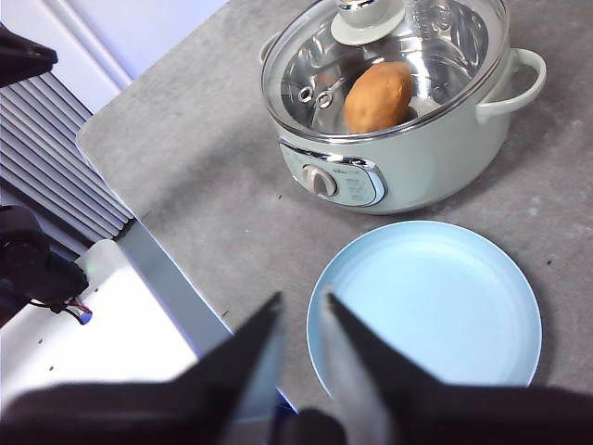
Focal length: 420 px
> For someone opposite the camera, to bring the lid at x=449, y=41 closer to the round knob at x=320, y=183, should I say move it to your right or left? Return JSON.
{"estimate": "right"}
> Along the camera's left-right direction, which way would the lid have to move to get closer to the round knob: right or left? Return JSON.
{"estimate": "left"}
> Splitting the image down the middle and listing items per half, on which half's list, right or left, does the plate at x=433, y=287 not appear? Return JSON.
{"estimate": "left"}
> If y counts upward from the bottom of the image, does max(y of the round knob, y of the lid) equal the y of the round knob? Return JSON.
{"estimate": "no"}
